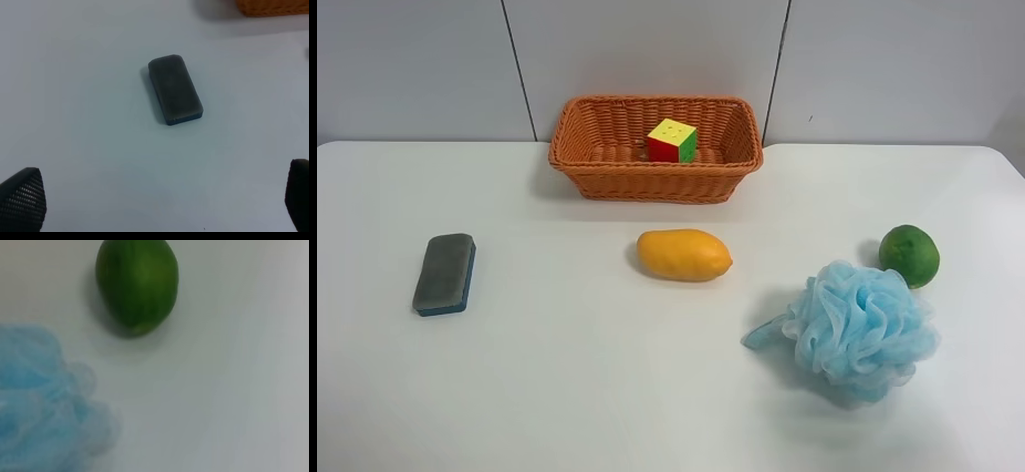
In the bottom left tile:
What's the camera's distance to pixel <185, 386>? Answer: around 33.5 centimetres
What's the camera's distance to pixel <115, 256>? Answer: around 31.7 centimetres
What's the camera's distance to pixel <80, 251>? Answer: around 38.5 centimetres
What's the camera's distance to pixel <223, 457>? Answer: around 31.1 centimetres
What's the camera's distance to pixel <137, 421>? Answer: around 31.8 centimetres
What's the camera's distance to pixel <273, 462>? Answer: around 31.3 centimetres
